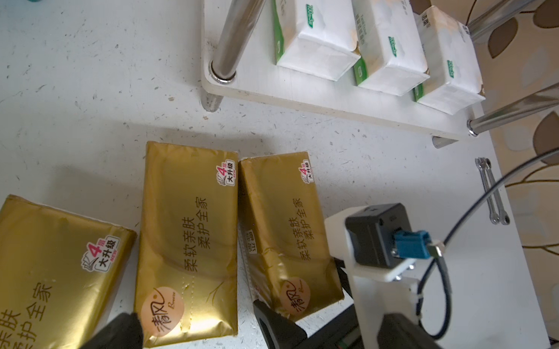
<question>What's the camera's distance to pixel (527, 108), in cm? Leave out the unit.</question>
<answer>42</answer>
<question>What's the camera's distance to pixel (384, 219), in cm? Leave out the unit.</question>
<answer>17</answer>
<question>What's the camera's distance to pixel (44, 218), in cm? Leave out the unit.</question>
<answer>16</answer>
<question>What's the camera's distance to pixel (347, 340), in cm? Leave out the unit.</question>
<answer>18</answer>
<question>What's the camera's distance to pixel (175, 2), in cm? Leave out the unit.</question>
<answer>34</answer>
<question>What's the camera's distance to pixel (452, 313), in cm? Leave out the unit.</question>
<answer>43</answer>
